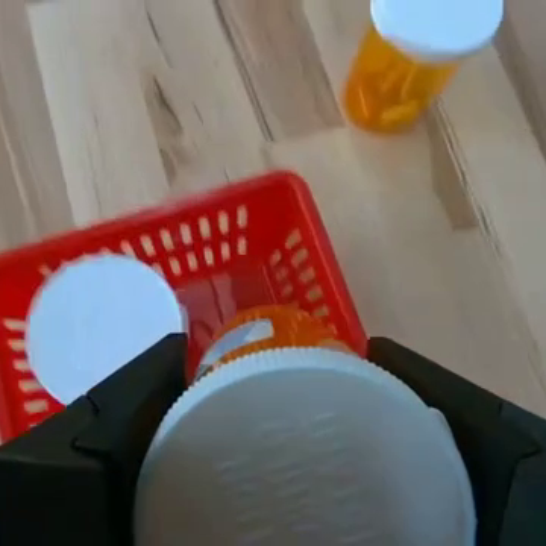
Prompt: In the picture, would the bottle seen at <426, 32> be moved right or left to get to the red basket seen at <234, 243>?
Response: left

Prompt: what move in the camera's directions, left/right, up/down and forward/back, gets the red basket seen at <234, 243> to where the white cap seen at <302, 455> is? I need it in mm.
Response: right: 10 millimeters; down: 36 millimeters; back: 130 millimeters

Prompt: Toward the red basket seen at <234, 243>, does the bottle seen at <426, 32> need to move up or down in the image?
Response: down

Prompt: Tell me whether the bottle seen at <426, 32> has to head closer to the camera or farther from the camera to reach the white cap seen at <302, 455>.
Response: closer

